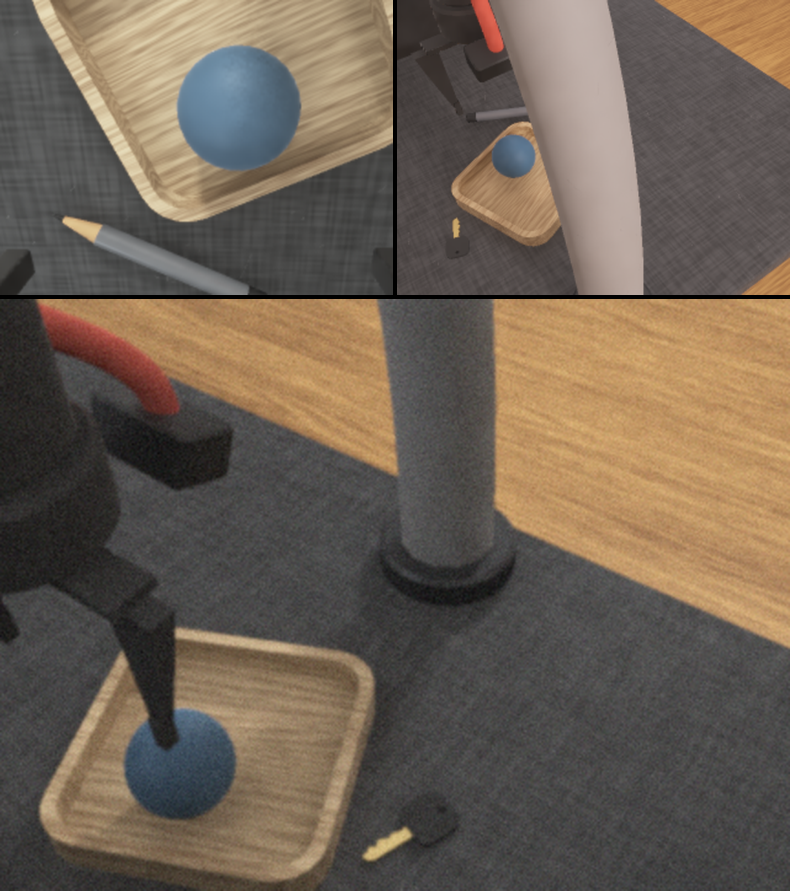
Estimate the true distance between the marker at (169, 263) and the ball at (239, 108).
12.1 cm
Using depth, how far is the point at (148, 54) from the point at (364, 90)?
11.4 cm
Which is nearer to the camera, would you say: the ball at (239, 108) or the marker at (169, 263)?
the ball
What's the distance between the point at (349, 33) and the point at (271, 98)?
7.2 cm
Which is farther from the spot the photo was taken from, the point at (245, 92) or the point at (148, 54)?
the point at (148, 54)
